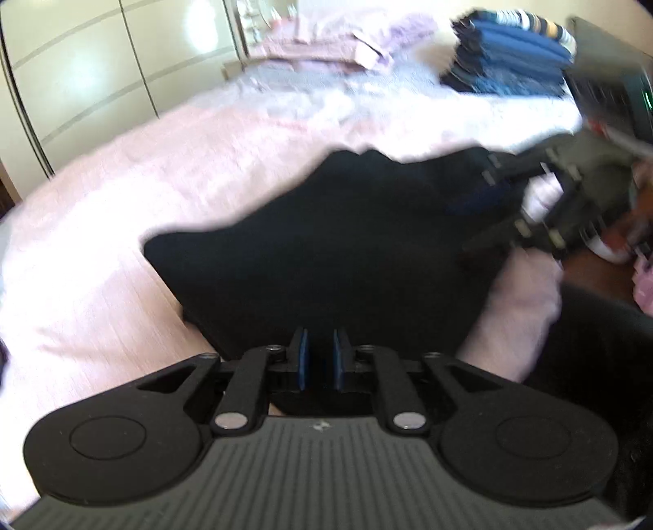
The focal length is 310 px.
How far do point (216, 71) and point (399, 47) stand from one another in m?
1.636

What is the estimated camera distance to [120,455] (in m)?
0.042

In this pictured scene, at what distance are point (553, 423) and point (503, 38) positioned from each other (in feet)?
2.741

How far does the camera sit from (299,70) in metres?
1.086

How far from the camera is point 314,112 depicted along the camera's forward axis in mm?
720

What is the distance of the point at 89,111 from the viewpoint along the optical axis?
4.604ft

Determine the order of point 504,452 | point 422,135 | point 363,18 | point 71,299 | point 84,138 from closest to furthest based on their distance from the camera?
point 504,452 → point 71,299 → point 422,135 → point 363,18 → point 84,138

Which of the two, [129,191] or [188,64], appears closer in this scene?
[129,191]

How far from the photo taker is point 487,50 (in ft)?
1.805

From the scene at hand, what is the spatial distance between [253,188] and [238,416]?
0.448m

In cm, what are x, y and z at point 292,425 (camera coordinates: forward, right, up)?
(6.3, -0.6, -3.8)

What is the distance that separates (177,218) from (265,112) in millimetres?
503

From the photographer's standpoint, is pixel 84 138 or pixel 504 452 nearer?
pixel 504 452

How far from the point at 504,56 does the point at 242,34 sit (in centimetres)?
200.6

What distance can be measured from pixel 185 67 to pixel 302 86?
1.459m

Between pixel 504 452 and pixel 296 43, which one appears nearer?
pixel 504 452

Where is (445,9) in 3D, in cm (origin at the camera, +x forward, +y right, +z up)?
(92.7, 55.3, 110.3)

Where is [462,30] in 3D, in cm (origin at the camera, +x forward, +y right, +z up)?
(61.5, 40.0, 64.7)

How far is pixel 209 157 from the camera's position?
62.1cm

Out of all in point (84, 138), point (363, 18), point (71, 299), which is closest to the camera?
point (71, 299)

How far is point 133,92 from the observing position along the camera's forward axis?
1574mm

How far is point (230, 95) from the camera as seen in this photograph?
1.066 meters

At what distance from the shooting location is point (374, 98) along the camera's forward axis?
2.302 feet
